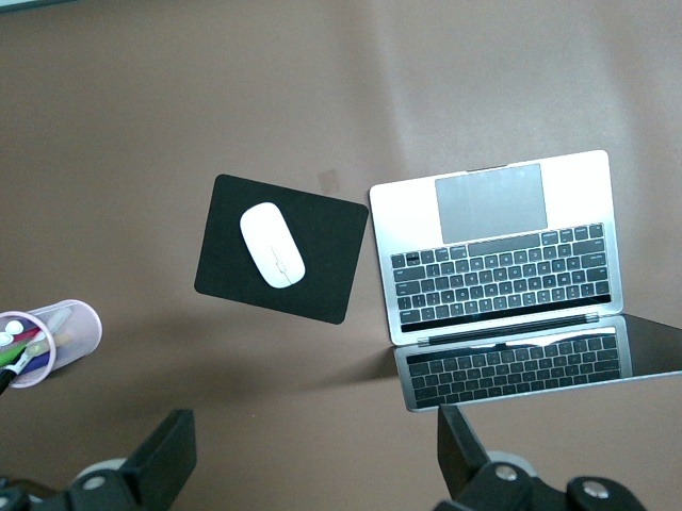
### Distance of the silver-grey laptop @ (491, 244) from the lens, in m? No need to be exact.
0.53 m, roughly.

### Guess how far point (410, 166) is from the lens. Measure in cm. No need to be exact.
That's 53 cm.

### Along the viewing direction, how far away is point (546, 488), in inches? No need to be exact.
Approximately 4 in.

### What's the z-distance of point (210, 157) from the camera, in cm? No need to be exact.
Close to 54 cm.

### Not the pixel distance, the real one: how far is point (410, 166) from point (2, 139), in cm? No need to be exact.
They're about 54 cm apart.

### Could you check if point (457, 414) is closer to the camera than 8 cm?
nope

